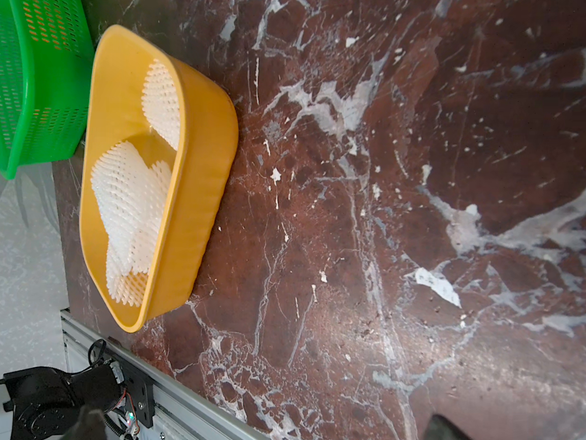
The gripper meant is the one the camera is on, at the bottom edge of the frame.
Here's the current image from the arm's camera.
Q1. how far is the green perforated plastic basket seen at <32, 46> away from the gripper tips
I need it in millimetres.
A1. Around 445 mm, I'd say.

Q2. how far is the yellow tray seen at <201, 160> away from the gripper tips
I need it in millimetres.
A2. Around 188 mm, I'd say.

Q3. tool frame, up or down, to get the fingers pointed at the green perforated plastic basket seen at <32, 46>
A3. It's up in the gripper's frame.

